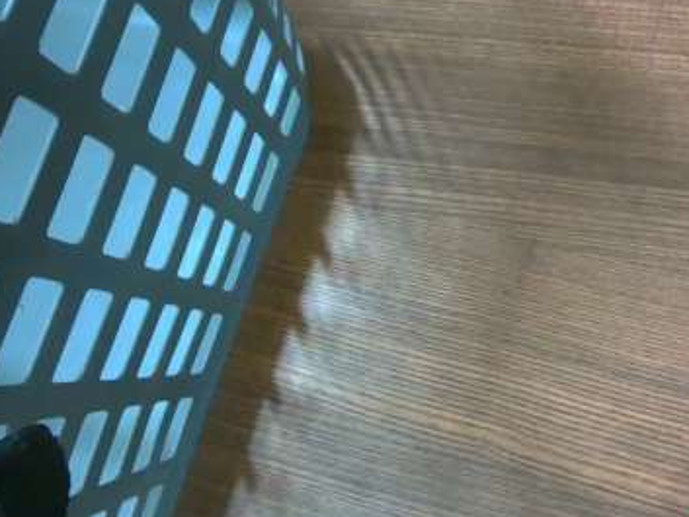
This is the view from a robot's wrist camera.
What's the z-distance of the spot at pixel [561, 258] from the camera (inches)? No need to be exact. approx. 11 inches
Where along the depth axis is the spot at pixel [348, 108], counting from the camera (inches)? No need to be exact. approx. 13 inches
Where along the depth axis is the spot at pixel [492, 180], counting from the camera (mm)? approx. 308 millimetres
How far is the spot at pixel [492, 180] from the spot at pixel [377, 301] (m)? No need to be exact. approx. 0.08 metres
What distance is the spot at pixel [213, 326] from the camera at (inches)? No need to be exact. approx. 11 inches
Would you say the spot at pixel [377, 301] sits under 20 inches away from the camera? yes
